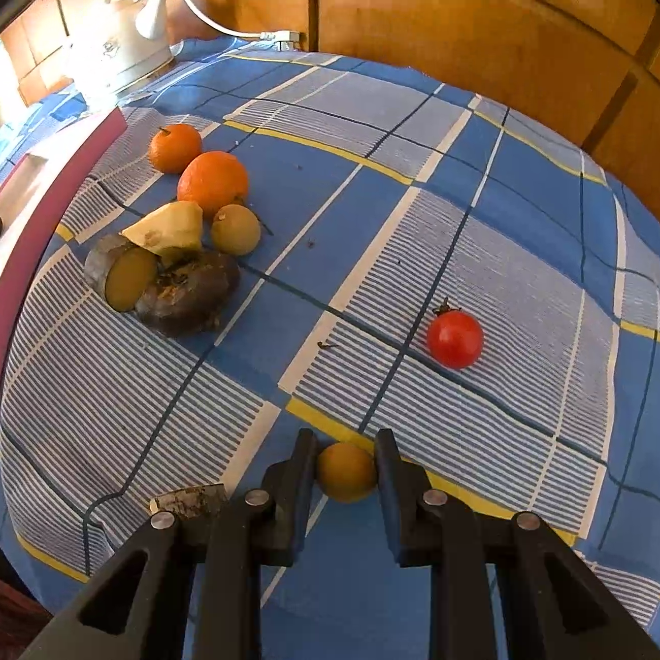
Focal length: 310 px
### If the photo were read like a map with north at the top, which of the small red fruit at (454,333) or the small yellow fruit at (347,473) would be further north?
the small red fruit

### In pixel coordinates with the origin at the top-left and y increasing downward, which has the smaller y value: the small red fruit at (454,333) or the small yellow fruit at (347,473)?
the small red fruit

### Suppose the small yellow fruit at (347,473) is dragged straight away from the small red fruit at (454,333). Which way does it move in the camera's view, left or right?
left

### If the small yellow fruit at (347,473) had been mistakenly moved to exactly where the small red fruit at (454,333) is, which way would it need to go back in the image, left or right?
left

